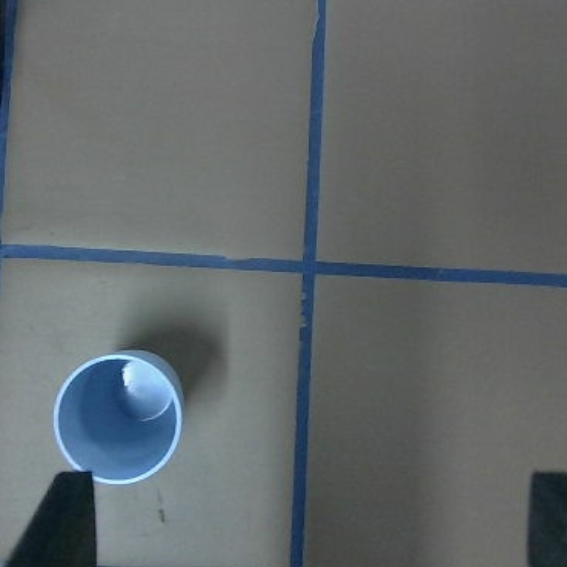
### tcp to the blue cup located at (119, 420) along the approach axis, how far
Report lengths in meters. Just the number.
0.347

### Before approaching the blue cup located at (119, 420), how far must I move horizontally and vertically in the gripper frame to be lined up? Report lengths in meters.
left: 0.109; down: 0.116

